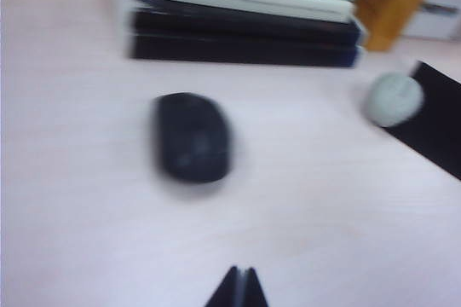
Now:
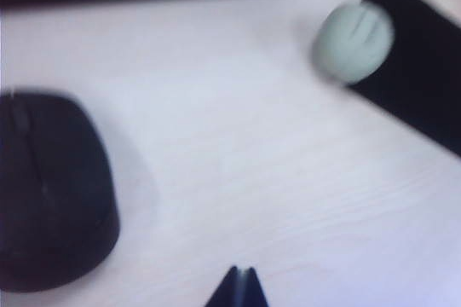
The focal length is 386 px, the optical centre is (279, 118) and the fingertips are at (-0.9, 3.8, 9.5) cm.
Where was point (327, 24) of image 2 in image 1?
[373, 85]
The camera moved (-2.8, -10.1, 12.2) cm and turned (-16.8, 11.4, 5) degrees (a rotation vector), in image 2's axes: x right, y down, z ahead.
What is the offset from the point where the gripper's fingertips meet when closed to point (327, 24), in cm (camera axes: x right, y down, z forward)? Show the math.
In image 1: (373, 85)
Lens distortion: small
With the camera's turn undone = (373, 85) rotated by (16.8, -11.4, -5) degrees = (289, -38)
Parallax in y = -38 - 24 = -62 px
Pixels from centre = -38 - 118 = -156 px
Depth = (focal length * move down - pixels from centre * move ahead) / parallax = (386 * (-10.1) - (-156) * 12.2) / (-62) = (-3898.6 - (-1903.2)) / (-62) = -1995.4 / (-62) = 32.2 cm
Right of the camera = (x - centre x) * depth / focal length = (327 - 279) * 32.2 / 386 = 4.0 cm
Down from the camera = (y - centre y) * depth / focal length = (24 - 118) * 32.2 / 386 = -7.8 cm
Offset = (right, down, depth) - fingertips = (4.0, -7.8, 32.2) - (-0.9, 3.8, 9.5) = (4.9, -11.6, 22.7) cm
Between the fingers? no
